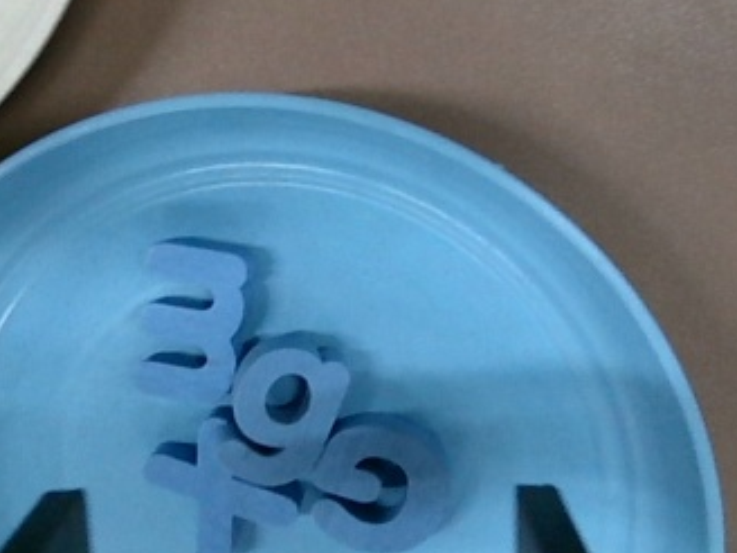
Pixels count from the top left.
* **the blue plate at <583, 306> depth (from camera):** 19 cm
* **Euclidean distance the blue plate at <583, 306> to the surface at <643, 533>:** 5 cm
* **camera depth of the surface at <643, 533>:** 20 cm
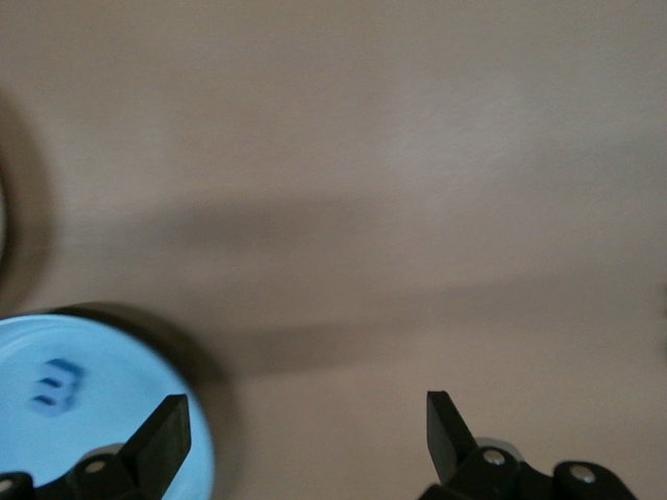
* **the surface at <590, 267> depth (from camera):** 26 cm
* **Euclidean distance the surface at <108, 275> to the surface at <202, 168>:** 10 cm
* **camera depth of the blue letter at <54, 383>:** 27 cm
